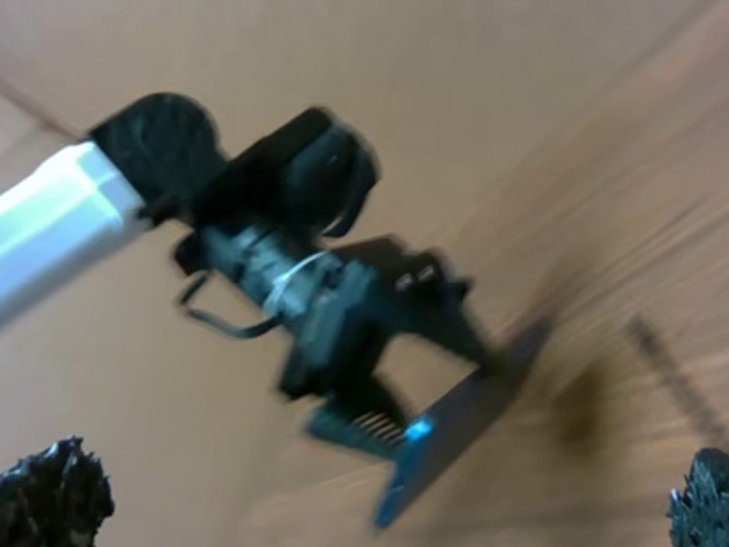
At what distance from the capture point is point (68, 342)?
1001 mm

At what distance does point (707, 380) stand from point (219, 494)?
0.87 m

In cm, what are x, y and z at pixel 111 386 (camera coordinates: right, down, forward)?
(-41.1, 18.3, 99.6)

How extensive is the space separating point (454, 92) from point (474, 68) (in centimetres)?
4.3

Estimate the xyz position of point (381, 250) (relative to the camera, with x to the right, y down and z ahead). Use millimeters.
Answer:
(10, -13, 329)

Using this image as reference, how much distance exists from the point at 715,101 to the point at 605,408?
235mm

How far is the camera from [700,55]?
1.490ft

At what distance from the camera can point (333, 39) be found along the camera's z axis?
70.6 cm

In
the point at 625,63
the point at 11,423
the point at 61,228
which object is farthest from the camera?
the point at 11,423

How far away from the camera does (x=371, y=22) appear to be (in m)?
0.67

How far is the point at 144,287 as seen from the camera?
1.08 meters

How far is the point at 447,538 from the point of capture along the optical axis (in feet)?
1.42

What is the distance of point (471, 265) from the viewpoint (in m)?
0.67

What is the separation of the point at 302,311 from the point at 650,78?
1.284 ft

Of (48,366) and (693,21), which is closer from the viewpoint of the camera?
(693,21)

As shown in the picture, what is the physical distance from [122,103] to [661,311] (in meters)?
0.89

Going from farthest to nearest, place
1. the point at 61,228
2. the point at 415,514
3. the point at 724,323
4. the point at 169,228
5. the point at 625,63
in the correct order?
the point at 169,228
the point at 625,63
the point at 415,514
the point at 61,228
the point at 724,323

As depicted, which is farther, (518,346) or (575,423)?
(518,346)

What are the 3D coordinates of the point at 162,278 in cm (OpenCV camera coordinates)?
(-36.4, 0.8, 110.2)

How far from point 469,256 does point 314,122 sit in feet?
1.13

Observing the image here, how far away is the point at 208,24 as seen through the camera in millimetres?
764

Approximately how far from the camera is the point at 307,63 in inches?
29.45

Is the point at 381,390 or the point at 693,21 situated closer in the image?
the point at 381,390
